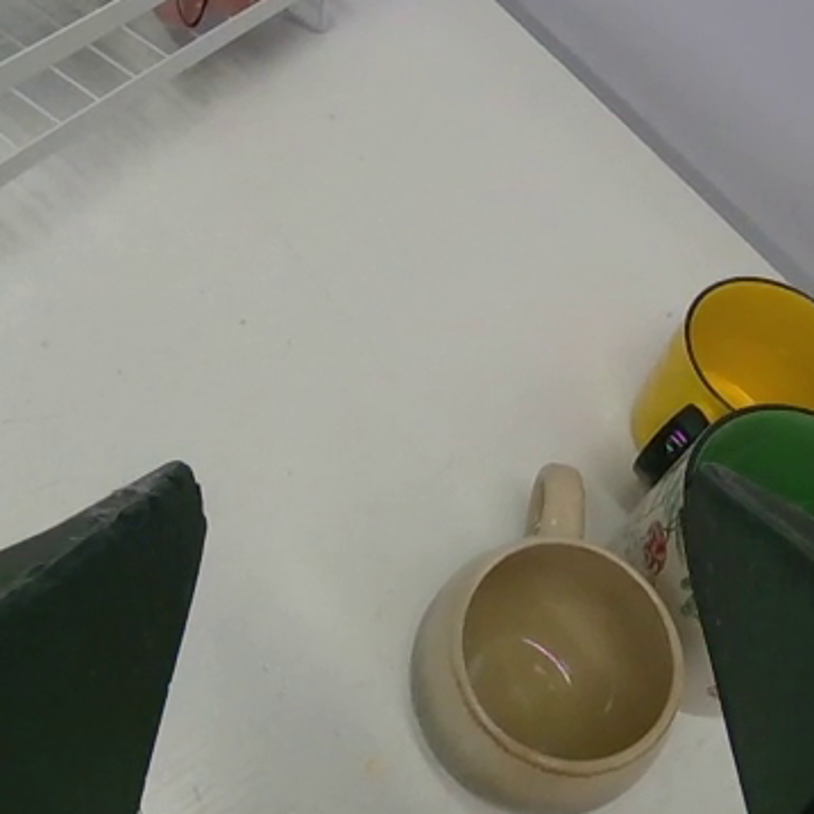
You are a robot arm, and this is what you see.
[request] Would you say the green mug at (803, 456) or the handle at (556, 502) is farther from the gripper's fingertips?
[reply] The green mug
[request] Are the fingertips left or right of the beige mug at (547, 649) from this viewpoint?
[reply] Left
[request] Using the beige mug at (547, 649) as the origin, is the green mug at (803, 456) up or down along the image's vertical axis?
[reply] Up
